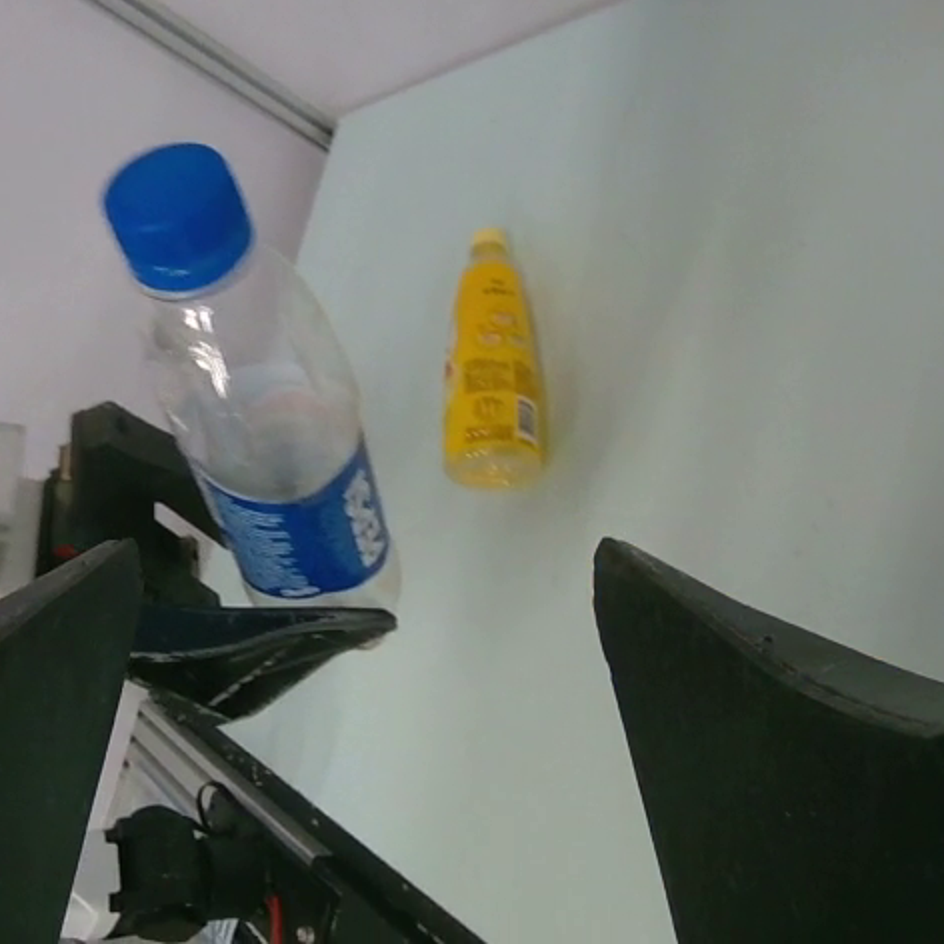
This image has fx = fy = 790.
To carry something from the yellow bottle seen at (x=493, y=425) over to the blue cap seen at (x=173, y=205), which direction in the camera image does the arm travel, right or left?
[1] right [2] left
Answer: 2
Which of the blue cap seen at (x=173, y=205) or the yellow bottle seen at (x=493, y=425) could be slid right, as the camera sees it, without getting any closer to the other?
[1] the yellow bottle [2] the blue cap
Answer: 1
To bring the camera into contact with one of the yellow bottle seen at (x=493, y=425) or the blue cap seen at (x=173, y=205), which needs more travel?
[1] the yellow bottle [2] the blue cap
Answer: 1
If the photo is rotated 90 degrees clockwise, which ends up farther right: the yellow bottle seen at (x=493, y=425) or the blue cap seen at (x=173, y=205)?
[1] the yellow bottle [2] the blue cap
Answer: 2
